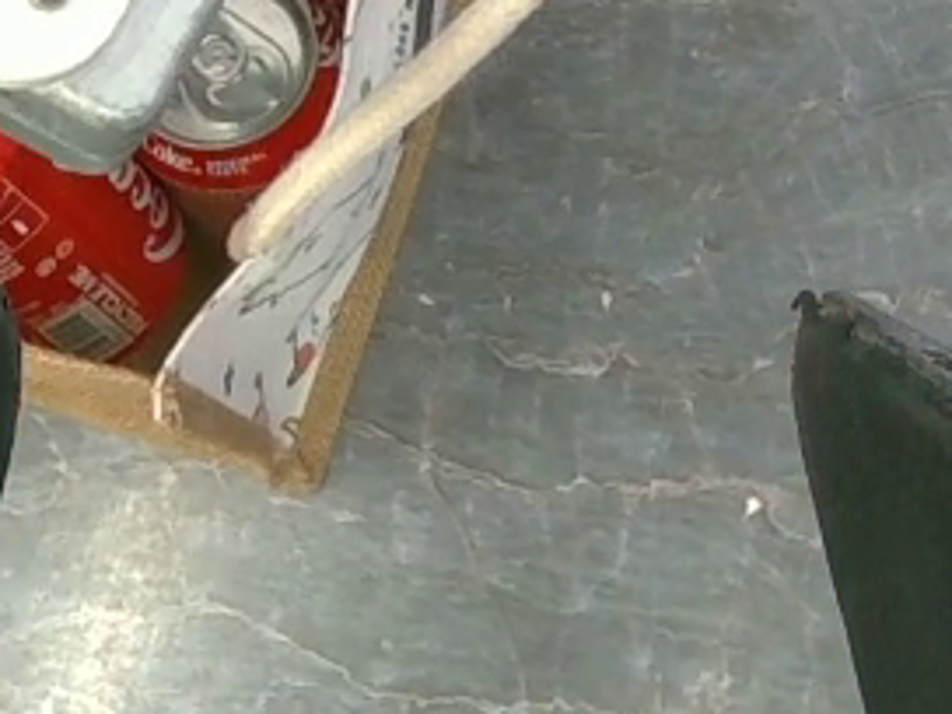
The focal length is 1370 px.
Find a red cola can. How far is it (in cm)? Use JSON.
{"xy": [250, 106], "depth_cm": 35.9}
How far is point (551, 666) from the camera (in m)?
0.42
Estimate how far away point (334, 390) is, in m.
0.45
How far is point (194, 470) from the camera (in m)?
0.45
